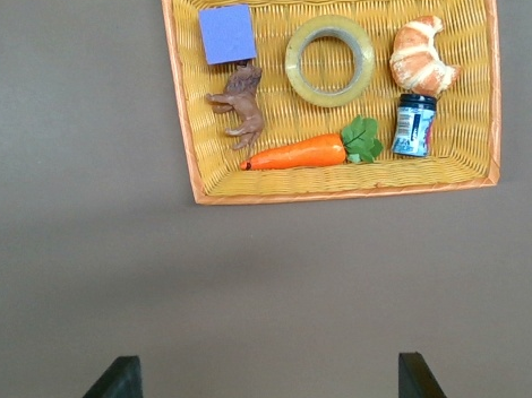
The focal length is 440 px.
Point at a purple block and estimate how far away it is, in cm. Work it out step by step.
Location: (226, 34)
Opposite edges: (223, 5), (231, 61)
Size in the image = √((231 − 223)² + (61 − 5)²) = 57 px
Real size ≈ 6.3 cm
Depth = focal length × real size ÷ size in the image = 440 × 6.3 ÷ 57 = 48.6 cm
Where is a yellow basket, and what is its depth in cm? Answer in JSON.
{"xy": [483, 66], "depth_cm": 54.3}
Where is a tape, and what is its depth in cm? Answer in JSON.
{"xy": [328, 60], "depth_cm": 58.4}
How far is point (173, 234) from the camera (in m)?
0.63
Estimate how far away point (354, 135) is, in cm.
57.2
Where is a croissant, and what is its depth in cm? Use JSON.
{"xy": [423, 55], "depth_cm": 54.0}
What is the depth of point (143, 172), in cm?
61.3
